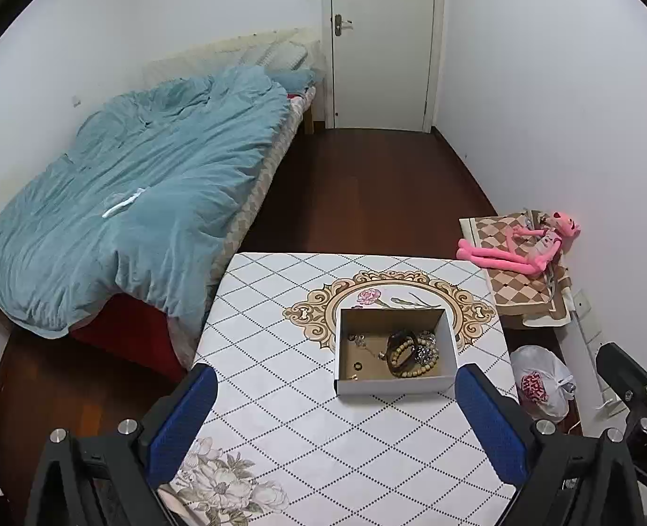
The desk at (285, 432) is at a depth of 37.5 cm.
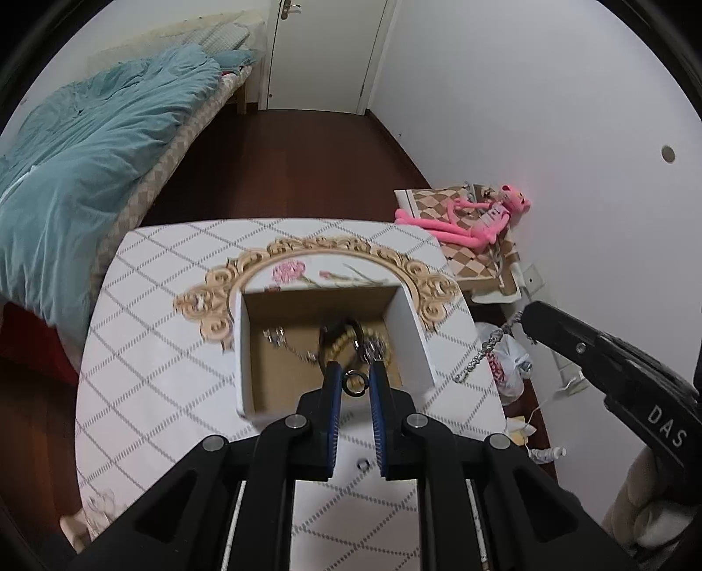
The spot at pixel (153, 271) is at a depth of 31.2 cm.
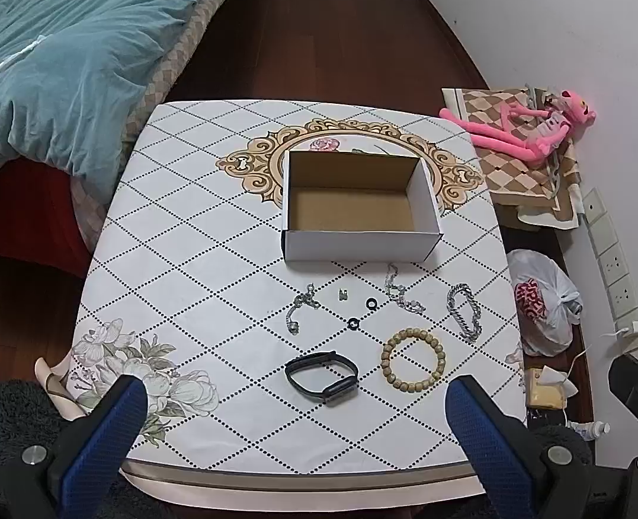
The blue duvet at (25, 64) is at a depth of 36.6 cm.
